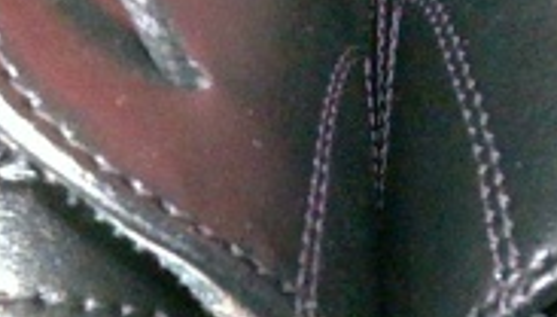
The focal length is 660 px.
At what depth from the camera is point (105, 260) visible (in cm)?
6.3

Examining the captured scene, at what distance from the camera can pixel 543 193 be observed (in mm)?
65

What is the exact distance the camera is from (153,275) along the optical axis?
6.5cm

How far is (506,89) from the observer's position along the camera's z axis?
0.248ft

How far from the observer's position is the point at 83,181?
6.1 centimetres

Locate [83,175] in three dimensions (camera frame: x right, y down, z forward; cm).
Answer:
(-1.8, 0.2, 6.1)

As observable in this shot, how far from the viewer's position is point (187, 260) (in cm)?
6.2

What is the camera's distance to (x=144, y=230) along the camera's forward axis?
0.201ft

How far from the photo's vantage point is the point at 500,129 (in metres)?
0.073

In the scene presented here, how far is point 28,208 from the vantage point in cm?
6.3
